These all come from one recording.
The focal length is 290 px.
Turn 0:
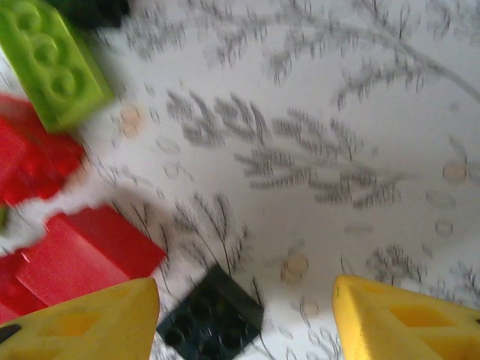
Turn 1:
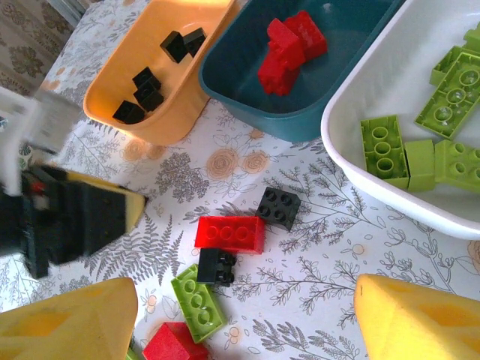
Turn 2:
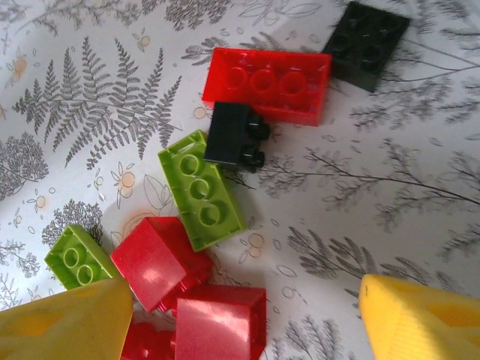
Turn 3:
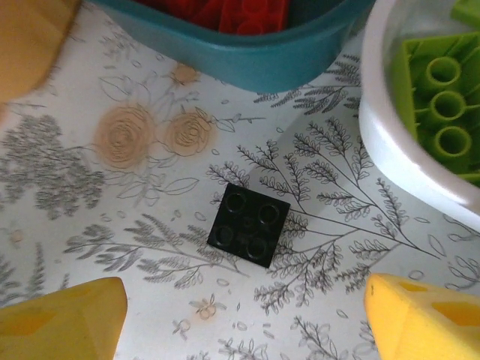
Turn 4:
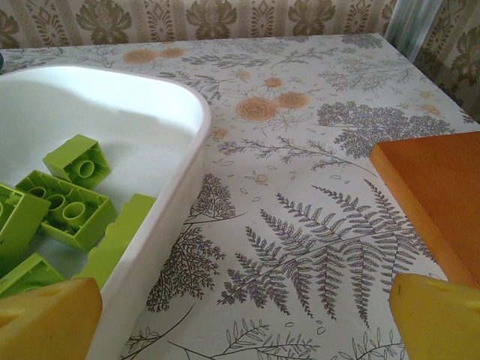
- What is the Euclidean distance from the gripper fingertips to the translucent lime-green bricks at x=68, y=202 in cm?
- ~14.2cm
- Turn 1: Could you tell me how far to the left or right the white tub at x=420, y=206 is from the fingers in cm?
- Right: 11.2cm
